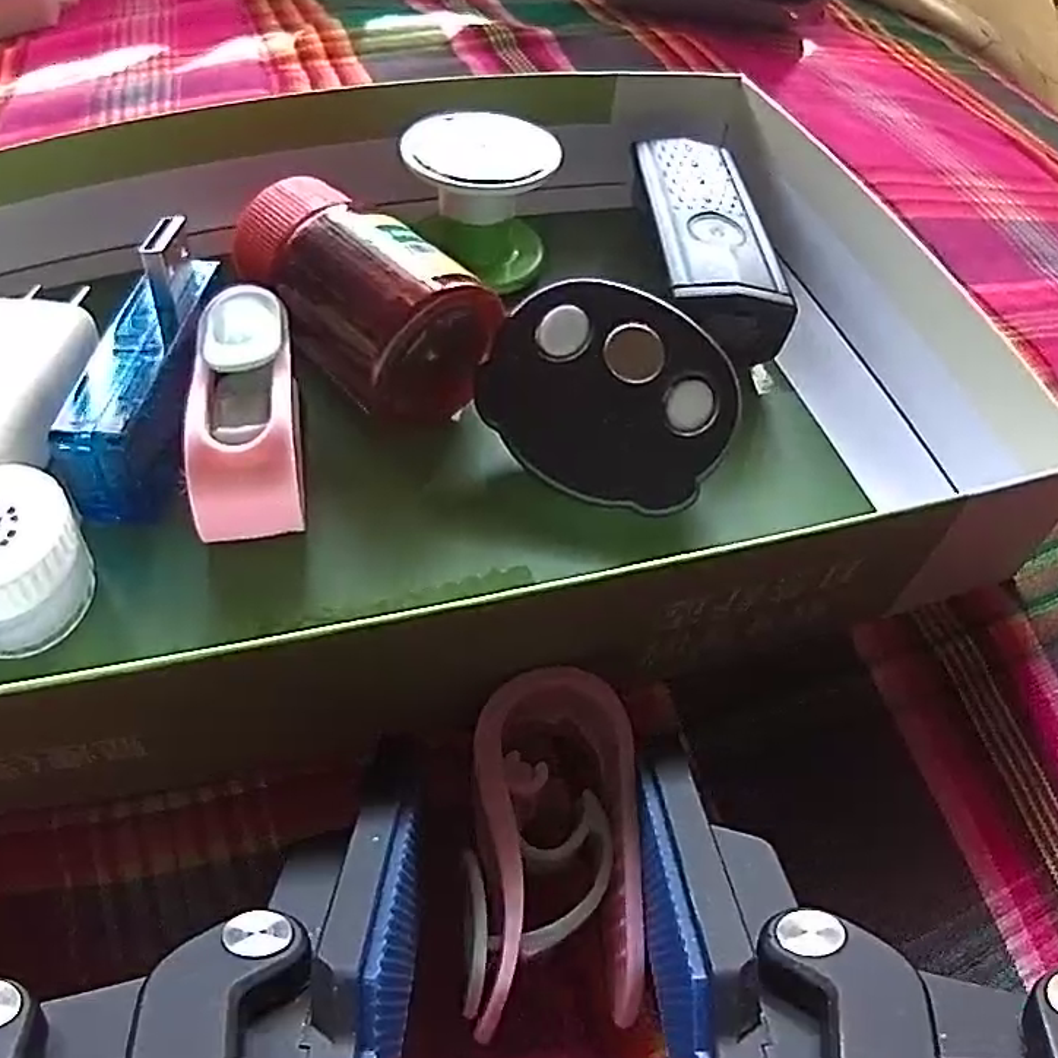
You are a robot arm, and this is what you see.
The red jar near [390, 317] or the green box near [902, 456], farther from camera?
The green box

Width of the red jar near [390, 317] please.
3.0 centimetres

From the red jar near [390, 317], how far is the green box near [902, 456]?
10.9 centimetres

